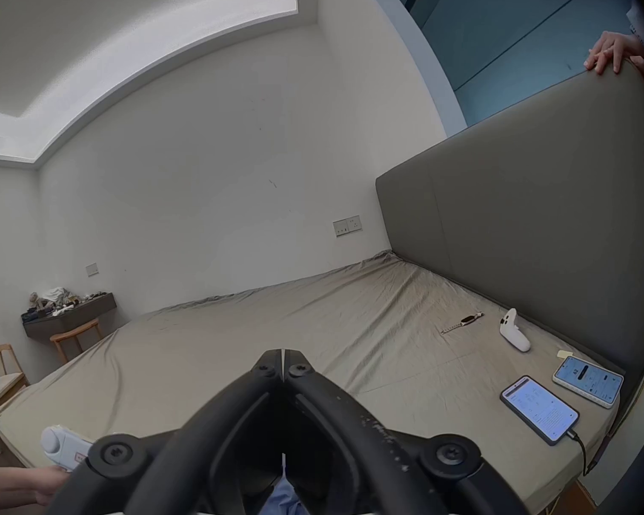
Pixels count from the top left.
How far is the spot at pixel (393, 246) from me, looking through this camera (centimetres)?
About 148 cm.
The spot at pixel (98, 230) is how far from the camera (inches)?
About 56 in.
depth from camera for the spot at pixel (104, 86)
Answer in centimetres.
About 114 cm.
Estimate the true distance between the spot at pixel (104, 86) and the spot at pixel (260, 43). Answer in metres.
About 1.46 m.
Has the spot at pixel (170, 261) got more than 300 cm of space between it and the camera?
No.
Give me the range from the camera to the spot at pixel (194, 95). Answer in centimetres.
About 133 cm.
